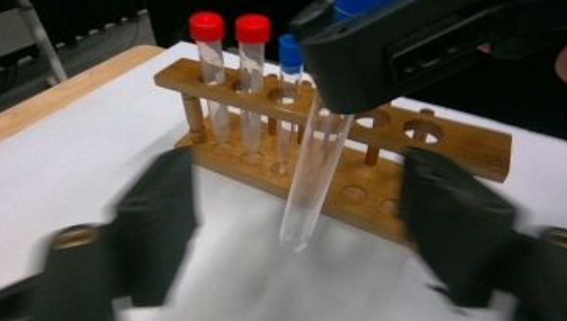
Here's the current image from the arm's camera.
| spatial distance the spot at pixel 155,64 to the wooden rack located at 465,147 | 0.401 m |
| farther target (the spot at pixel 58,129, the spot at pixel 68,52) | the spot at pixel 68,52 |
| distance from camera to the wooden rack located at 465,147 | 0.189 m |
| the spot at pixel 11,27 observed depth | 1.375 m |
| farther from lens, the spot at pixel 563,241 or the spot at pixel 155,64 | the spot at pixel 155,64 |
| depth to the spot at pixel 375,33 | 0.079 m |
